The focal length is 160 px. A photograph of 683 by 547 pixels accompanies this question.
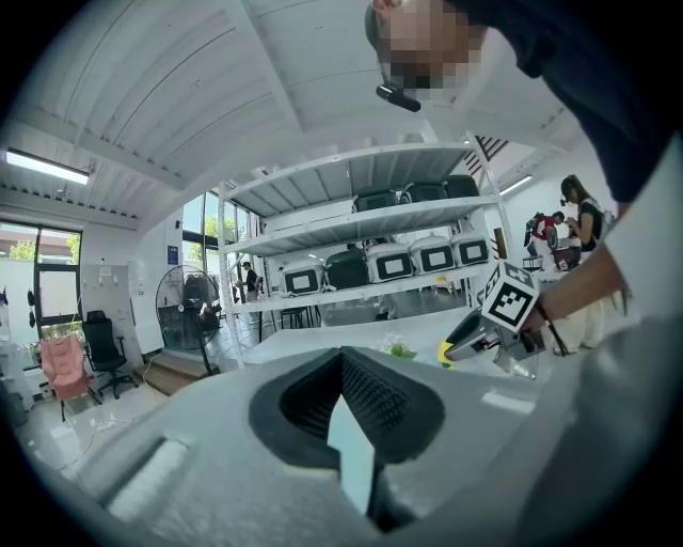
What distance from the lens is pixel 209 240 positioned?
4.27m

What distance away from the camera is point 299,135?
1.44 meters

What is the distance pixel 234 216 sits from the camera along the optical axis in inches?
210.60

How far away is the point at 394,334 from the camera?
0.61 m

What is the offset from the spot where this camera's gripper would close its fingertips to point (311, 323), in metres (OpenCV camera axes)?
(-0.534, 0.928, 2.725)

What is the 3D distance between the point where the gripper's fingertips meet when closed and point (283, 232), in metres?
0.92

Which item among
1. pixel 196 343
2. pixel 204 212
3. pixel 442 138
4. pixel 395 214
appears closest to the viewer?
pixel 395 214

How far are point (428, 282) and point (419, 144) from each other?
87.5 centimetres

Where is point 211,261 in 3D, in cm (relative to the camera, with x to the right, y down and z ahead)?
(-407.8, -27.3, 432.7)

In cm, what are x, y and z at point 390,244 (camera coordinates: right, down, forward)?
(33.5, -17.2, 103.5)

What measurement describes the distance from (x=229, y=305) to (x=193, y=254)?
4285mm

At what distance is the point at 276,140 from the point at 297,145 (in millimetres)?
254

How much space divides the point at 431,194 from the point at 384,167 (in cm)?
41.9

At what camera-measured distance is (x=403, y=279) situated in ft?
3.13

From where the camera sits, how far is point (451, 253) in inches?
37.40

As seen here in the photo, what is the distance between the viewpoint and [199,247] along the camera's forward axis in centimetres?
380.2

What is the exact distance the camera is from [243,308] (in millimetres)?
951

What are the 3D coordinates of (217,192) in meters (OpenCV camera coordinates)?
(-4.129, -2.597, 4.328)

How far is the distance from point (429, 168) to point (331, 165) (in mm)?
829

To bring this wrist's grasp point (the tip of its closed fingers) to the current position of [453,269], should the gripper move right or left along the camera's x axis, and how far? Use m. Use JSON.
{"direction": "right", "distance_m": 0.743}

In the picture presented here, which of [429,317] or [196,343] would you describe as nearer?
[429,317]

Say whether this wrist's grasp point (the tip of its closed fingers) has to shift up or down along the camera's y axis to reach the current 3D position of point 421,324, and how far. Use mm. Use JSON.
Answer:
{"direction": "down", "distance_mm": 383}

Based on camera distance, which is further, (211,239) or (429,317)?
(211,239)

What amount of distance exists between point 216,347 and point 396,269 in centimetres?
308.8

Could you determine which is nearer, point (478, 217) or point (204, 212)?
point (478, 217)

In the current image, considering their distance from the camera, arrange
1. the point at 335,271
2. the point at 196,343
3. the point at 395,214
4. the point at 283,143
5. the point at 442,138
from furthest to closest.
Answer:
the point at 196,343
the point at 283,143
the point at 442,138
the point at 335,271
the point at 395,214

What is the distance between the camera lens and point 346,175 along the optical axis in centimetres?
111.9
